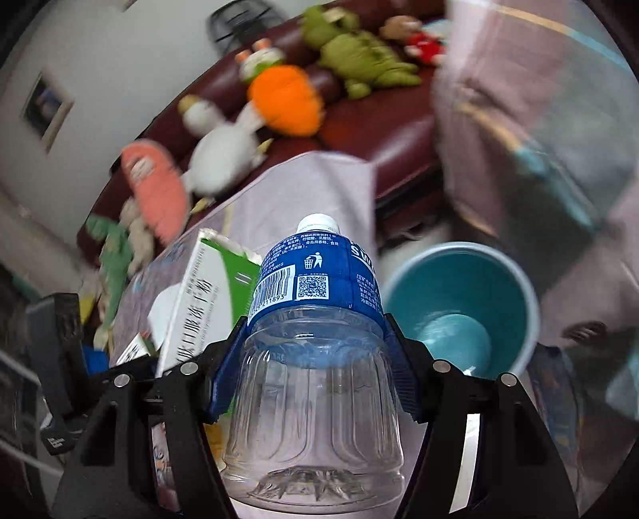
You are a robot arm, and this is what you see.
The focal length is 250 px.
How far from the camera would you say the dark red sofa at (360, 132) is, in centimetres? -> From the viewpoint of this photo, the dark red sofa at (360, 132) is 64cm away.
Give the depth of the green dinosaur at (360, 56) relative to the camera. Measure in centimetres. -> The camera is separated from the green dinosaur at (360, 56) by 59cm.
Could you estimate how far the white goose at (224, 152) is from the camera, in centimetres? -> Judging by eye, the white goose at (224, 152) is 68cm from the camera.
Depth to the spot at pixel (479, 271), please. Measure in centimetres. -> The spot at pixel (479, 271) is at a depth of 32cm.
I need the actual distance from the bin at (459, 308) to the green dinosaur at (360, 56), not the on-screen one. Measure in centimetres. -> Measured point to point, the bin at (459, 308) and the green dinosaur at (360, 56) are 79cm apart.
